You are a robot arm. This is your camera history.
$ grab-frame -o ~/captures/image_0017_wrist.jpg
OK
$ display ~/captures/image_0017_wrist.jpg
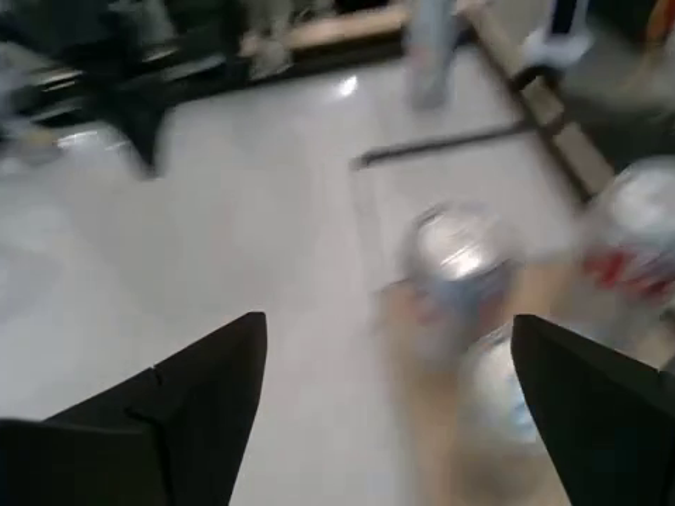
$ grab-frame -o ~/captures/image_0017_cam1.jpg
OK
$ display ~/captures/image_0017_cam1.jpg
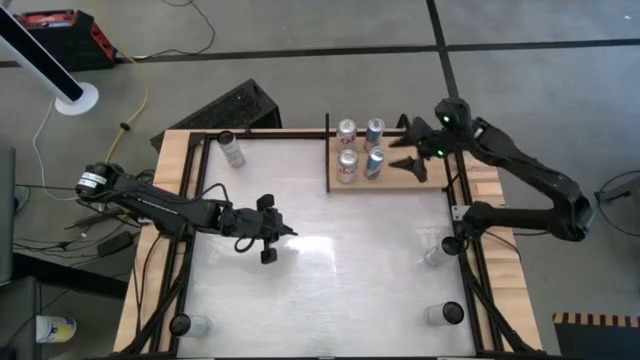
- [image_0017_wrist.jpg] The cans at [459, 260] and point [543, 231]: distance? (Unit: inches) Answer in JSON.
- {"answer_in": 10.0}
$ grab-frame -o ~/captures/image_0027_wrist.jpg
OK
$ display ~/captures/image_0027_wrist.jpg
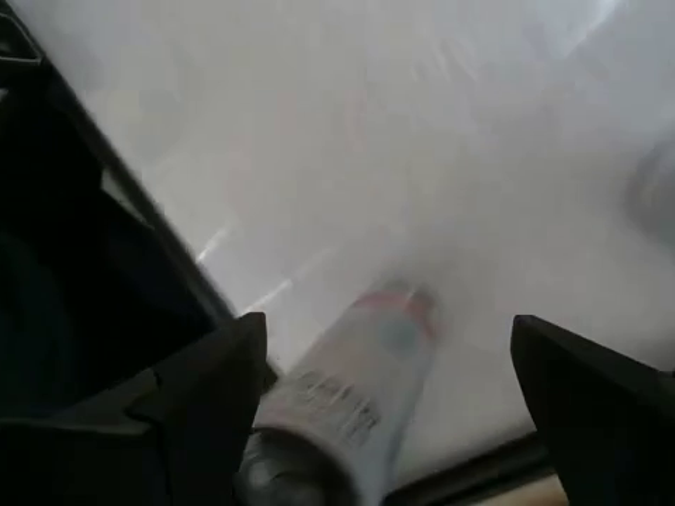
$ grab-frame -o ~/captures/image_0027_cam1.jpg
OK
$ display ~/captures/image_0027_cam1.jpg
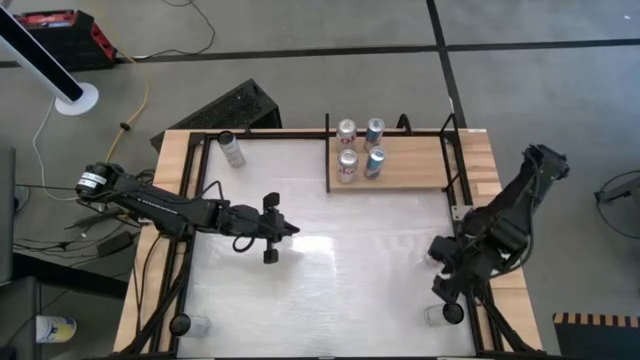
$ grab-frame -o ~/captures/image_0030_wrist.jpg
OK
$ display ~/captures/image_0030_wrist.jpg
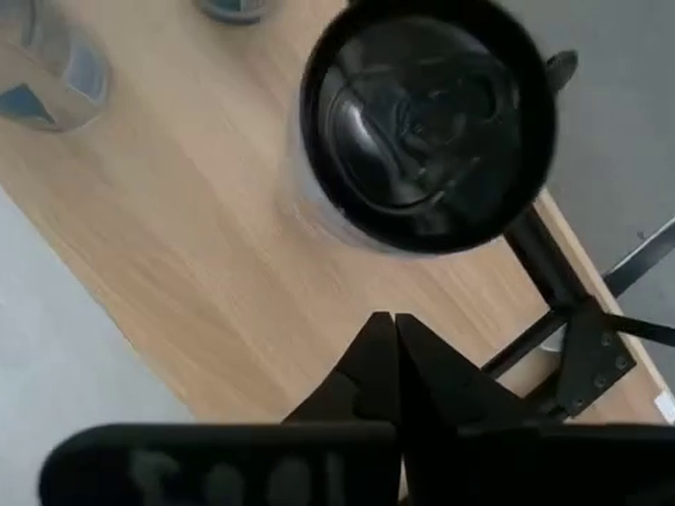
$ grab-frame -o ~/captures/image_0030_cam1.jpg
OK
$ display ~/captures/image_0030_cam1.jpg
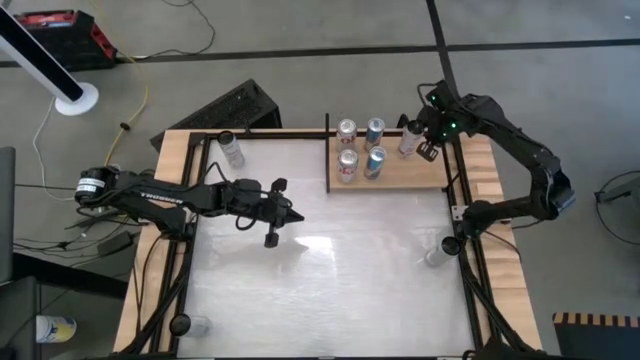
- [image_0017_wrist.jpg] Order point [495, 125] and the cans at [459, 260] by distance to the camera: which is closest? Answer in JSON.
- {"answer": "cans at [459, 260]"}
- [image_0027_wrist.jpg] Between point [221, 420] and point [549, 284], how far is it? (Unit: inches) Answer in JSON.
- {"answer_in": 7.2}
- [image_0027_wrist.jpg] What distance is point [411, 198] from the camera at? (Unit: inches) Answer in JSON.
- {"answer_in": 9.4}
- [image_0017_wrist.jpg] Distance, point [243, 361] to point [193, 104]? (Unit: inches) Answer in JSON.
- {"answer_in": 28.5}
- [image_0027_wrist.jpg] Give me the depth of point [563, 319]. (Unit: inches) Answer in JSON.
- {"answer_in": 8.5}
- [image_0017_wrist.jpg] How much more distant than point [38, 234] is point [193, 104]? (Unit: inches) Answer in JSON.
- {"answer_in": 5.9}
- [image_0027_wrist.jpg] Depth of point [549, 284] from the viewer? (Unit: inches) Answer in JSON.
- {"answer_in": 8.5}
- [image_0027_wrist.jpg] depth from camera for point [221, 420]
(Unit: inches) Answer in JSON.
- {"answer_in": 3.1}
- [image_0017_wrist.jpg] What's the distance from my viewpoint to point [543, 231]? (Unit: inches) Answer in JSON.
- {"answer_in": 17.7}
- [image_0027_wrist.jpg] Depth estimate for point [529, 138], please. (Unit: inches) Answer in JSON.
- {"answer_in": 8.2}
